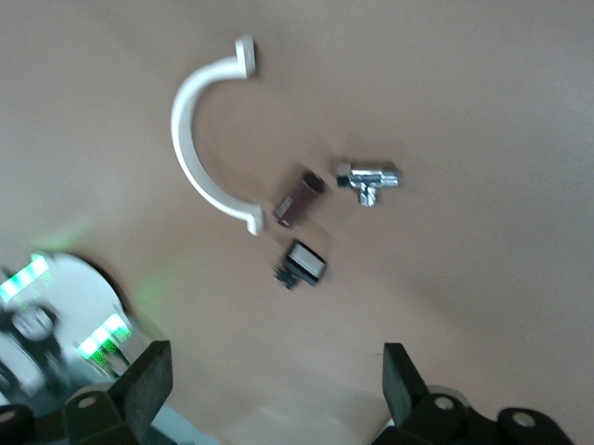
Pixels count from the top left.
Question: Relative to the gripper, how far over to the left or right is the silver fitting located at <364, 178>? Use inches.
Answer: Right: 2.8in.

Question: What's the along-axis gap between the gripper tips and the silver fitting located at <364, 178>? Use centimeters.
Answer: 18.9cm.

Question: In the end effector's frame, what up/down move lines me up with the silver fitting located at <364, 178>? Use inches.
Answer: Up: 3.6in.

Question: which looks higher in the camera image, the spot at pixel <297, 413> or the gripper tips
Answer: The gripper tips.

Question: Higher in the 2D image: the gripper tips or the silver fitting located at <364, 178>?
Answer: The silver fitting located at <364, 178>.

